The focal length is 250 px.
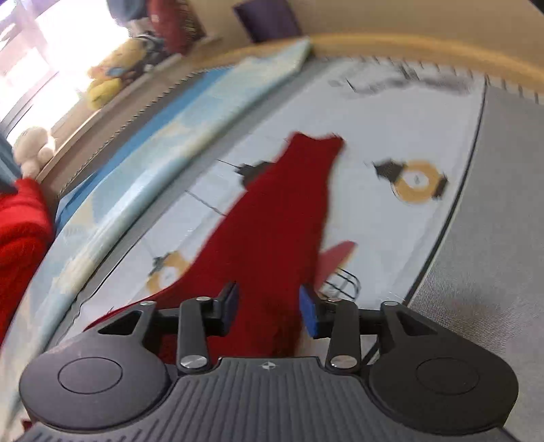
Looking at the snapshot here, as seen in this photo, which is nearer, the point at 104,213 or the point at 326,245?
the point at 326,245

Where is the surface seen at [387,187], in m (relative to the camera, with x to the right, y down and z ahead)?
(0.115, -0.041, 0.229)

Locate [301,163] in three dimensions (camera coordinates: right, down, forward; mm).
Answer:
(36, -76, 286)

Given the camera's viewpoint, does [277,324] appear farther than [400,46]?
No

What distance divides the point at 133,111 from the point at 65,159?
36.1 centimetres

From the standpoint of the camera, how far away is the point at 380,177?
240 millimetres

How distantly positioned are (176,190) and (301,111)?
0.774 feet

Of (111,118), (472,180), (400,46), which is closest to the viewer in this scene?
(472,180)

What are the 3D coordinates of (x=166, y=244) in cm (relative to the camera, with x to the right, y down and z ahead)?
(-13.5, 2.0, 31.5)

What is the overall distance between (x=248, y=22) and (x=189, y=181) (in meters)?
0.84

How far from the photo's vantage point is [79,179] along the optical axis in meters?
0.78

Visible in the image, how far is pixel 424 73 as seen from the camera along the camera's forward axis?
32.2cm

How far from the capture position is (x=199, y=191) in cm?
35.3

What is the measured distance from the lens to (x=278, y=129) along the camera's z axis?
37.1 cm

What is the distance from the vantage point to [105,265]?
1.153ft

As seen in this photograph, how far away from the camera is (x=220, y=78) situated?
658mm

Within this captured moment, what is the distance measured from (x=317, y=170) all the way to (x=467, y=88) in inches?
11.98

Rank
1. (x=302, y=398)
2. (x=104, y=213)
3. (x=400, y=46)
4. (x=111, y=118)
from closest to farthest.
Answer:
(x=302, y=398) < (x=400, y=46) < (x=104, y=213) < (x=111, y=118)

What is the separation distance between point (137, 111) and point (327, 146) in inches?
38.01

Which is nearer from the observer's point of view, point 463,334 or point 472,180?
point 463,334

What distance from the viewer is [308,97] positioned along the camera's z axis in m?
0.40

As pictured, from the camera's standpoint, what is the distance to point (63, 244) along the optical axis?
18.11 inches

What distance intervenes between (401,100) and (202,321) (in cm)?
37.6
